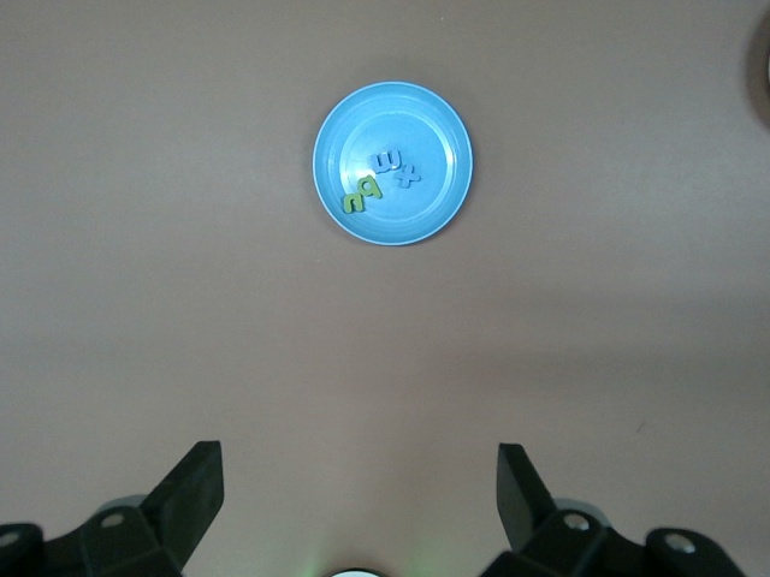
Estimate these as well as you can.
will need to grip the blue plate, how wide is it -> 19.8 centimetres
